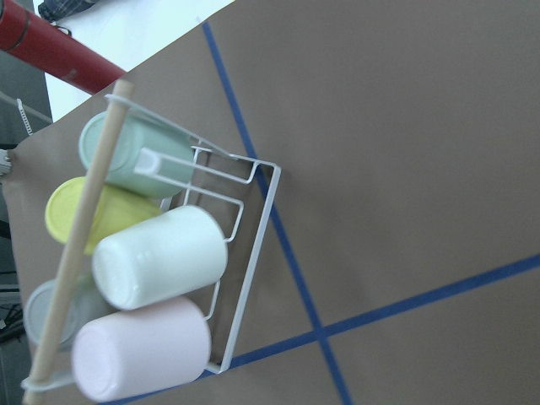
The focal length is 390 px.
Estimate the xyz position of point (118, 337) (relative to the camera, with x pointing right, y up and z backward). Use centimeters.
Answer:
(-10.5, -9.2, -27.2)

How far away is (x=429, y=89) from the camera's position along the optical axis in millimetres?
369

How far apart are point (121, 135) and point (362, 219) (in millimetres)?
226

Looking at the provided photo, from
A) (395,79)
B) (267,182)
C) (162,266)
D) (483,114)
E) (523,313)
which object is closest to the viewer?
(162,266)

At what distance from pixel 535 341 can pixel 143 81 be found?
0.509 m

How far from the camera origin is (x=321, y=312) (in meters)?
0.378

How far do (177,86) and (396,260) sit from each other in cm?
33.4

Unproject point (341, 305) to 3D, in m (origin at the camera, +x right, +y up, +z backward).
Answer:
(0.067, -0.095, -0.371)

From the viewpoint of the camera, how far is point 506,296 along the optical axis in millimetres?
319

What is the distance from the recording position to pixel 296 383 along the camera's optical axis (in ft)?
1.237

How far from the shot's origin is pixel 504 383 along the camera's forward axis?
0.311m

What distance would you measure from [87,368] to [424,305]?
0.273 meters

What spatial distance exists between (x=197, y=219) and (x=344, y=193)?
0.149m

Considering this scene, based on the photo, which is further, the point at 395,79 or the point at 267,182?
the point at 267,182

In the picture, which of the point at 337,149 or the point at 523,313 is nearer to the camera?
the point at 523,313

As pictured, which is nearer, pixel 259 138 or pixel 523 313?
pixel 523 313

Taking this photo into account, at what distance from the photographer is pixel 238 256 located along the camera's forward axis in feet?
1.383

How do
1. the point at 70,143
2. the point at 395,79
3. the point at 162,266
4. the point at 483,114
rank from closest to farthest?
the point at 162,266 → the point at 483,114 → the point at 395,79 → the point at 70,143

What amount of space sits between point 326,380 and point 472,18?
1.191 feet

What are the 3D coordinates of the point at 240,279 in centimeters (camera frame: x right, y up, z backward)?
(-3.2, -7.9, -41.6)

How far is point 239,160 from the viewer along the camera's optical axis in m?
0.440

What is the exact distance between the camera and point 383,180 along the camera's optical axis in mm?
373

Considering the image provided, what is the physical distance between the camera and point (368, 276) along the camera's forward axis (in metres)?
0.365
